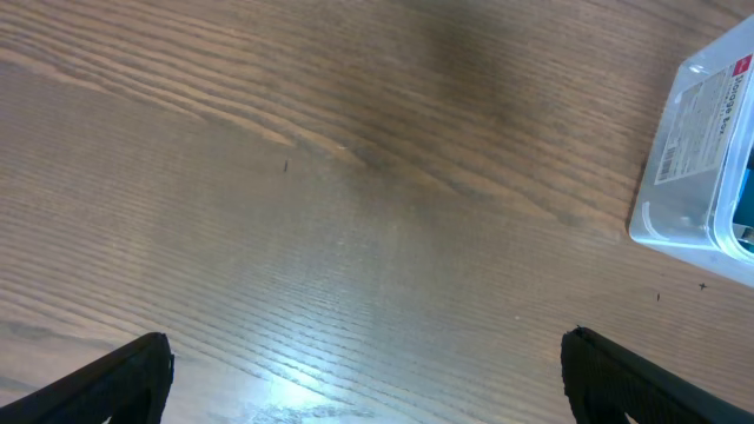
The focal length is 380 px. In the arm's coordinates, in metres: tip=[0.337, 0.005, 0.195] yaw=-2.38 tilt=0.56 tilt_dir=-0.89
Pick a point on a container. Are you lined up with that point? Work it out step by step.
Container: at (692, 219)
Going straight down, the gripper lands at: (365, 284)
Gap right in the picture: about 0.198 m
Gap up in the picture: about 0.046 m
Picture right, in the arm's axes = (cos(yaw), sin(yaw)) = (cos(-2.38), sin(-2.38)) = (-0.724, -0.690)
Picture up, in the arm's axes = (-sin(yaw), cos(yaw)) = (0.690, -0.724)
Move = gap right * picture right + gap up * picture up = 0.198 * (-0.724, -0.690) + 0.046 * (0.690, -0.724) = (-0.112, -0.170) m
New position = tip + move = (0.337, 0.005) + (-0.112, -0.170) = (0.225, -0.165) m
Length of the move = sqrt((-0.112)^2 + (-0.170)^2) = 0.204 m
Lined up (within 0.02 m)? 0.204 >= 0.02, so no
